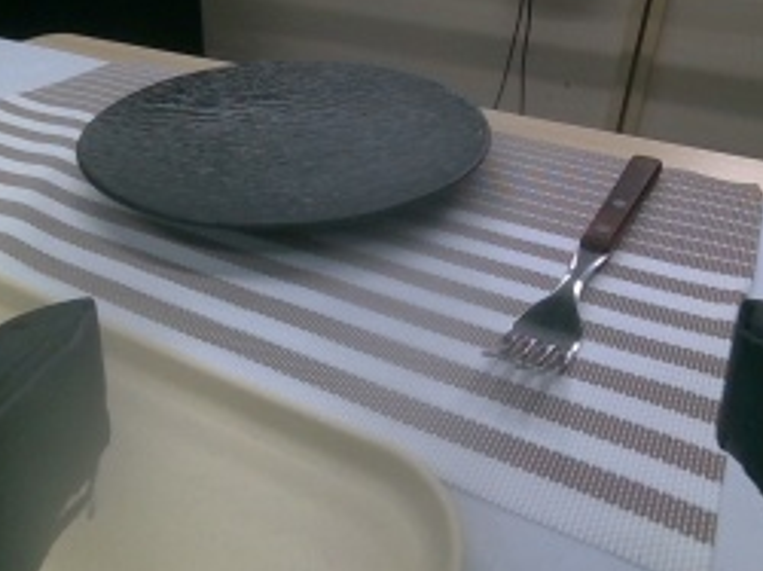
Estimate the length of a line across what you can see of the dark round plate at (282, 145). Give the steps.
Physical size ≈ 20.0 cm
Edges: (77, 146), (489, 146)
Size in pixels = 489 - 77 = 412 px
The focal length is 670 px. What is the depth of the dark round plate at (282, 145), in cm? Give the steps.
Depth = focal length × physical size / size in pixels = 670 × 20.0 / 412 = 32.5 cm
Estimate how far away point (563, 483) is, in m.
0.183
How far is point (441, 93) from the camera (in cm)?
38.3
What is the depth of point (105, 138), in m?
0.336
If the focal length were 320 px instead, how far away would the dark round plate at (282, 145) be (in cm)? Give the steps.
Depth = focal length × physical size / size in pixels = 320 × 20.0 / 412 = 15.5 cm
